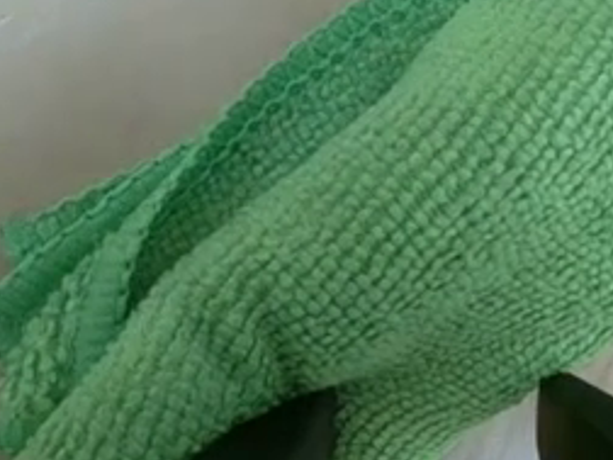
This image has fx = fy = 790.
Question: Let me know whether the surface at column 553, row 310 is farther from the camera than 18 centimetres. Format: JSON
Answer: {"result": false}

Question: How far is it from the surface at column 42, row 159 over to the surface at column 602, row 222 (cm)? Format: JSON
Answer: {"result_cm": 6.8}

Question: How far apart are the surface at column 37, row 174 and the surface at column 215, row 59 in real space, point to point (cm)? Format: JSON
Answer: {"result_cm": 2.5}

Question: How far is the surface at column 553, row 310 away from the surface at column 220, row 57 (cm)? Format: JSON
Answer: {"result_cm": 5.3}

Question: How far is the surface at column 37, row 174 from me, looking through this camera (cm)? Format: JSON
Answer: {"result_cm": 9.6}

